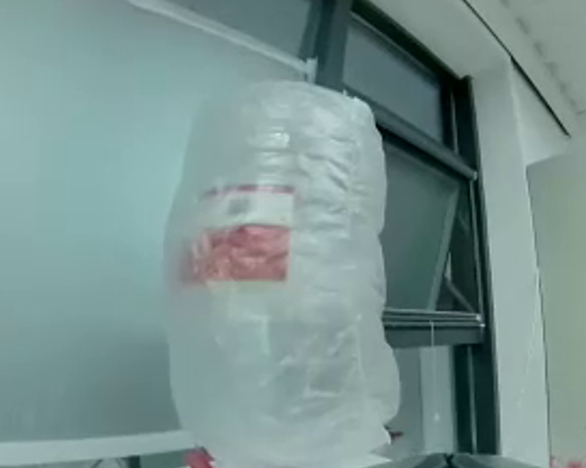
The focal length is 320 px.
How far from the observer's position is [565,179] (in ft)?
3.701

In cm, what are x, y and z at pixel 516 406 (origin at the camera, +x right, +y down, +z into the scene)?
(94.8, 78.0, 106.7)

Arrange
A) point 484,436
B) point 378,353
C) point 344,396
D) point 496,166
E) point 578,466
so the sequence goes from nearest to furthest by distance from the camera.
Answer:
point 344,396 → point 378,353 → point 578,466 → point 484,436 → point 496,166

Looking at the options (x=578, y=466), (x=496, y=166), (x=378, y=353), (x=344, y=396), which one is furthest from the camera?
(x=496, y=166)

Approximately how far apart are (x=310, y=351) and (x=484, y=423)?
1461 millimetres

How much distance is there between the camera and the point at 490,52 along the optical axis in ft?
5.529

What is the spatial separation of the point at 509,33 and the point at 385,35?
0.831 meters

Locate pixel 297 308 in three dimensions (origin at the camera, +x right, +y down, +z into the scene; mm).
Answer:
(2, 70, 317)

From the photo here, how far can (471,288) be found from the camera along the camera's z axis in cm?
140.4

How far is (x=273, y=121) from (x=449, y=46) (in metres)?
1.906

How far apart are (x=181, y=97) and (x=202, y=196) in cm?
79.6

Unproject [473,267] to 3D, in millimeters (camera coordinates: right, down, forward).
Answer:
(868, 144, 1422)

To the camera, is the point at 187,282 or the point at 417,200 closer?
the point at 187,282

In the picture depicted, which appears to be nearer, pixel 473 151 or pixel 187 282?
pixel 187 282

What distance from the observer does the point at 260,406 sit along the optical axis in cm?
27.3

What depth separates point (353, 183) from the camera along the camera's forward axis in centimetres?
41.1

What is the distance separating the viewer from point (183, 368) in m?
0.337

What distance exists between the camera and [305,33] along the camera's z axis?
1378 mm

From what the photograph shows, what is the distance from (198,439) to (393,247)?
3.727 feet

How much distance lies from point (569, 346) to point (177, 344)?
4.570 ft

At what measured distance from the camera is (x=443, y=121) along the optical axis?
1.833m

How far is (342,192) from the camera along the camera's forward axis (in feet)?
1.295

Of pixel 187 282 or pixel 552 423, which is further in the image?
pixel 552 423
